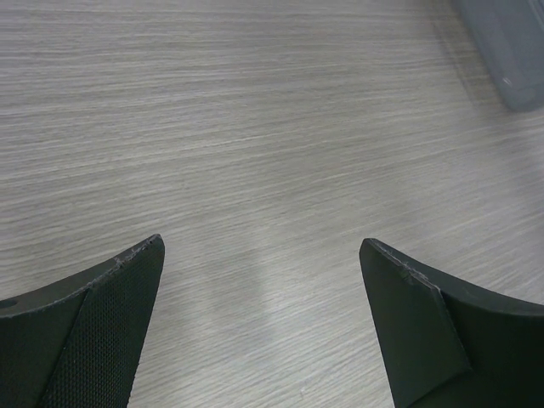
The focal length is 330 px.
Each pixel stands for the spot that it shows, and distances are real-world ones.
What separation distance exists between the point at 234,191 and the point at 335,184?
0.10 m

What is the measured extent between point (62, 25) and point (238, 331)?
11.01 inches

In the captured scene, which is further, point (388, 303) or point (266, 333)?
point (266, 333)

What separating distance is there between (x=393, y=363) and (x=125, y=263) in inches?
3.85

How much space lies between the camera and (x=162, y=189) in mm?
259

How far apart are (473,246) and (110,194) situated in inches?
14.06

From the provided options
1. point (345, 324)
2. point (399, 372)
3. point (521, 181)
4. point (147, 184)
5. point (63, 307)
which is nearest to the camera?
point (63, 307)

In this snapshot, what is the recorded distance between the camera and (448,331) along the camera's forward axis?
81 mm

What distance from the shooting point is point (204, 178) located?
0.27 metres

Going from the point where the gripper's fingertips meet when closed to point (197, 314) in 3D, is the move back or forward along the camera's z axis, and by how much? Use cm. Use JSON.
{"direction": "forward", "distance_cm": 9.4}

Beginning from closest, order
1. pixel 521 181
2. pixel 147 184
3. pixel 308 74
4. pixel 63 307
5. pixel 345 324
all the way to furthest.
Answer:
pixel 63 307 < pixel 147 184 < pixel 345 324 < pixel 308 74 < pixel 521 181

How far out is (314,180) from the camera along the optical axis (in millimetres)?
309

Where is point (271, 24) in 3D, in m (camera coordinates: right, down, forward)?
(-0.001, -0.187, 0.341)

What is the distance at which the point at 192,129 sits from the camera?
0.919ft

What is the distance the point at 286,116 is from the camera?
317 mm

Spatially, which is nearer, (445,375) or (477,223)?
(445,375)

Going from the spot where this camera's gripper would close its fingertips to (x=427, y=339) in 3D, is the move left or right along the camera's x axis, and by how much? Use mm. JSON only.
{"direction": "right", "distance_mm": 46}

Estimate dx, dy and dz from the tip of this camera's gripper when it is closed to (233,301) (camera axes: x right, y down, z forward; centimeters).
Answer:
(-2.7, 5.5, 10.5)

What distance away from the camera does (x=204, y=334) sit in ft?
0.79

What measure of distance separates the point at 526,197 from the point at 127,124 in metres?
0.46

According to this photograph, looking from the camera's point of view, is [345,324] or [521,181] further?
[521,181]

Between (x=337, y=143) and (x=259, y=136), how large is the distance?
80 millimetres

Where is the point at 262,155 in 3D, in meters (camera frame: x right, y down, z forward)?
(-0.009, -0.045, 0.297)

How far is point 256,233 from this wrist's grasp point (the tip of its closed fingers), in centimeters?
12.7

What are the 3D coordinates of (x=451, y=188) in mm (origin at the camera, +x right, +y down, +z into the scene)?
(199, -20, 369)

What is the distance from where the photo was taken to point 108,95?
263mm

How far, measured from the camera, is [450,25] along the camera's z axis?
45.2cm
